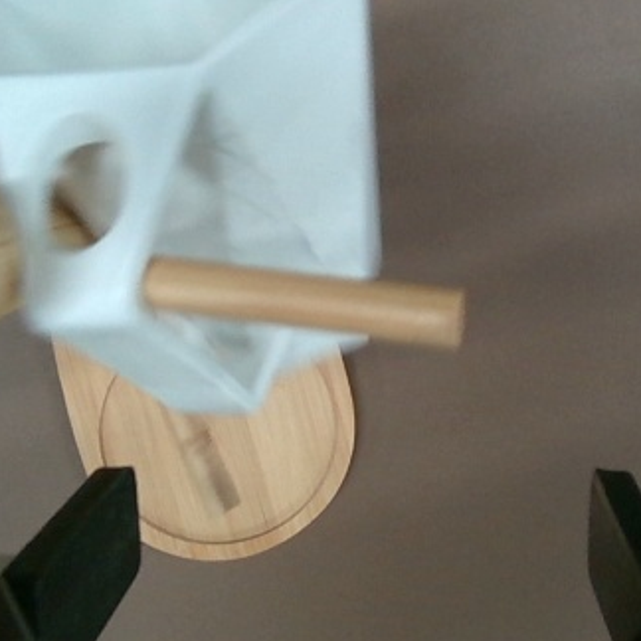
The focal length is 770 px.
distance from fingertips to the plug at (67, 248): not in the image
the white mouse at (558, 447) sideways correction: not in frame
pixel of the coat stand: not found
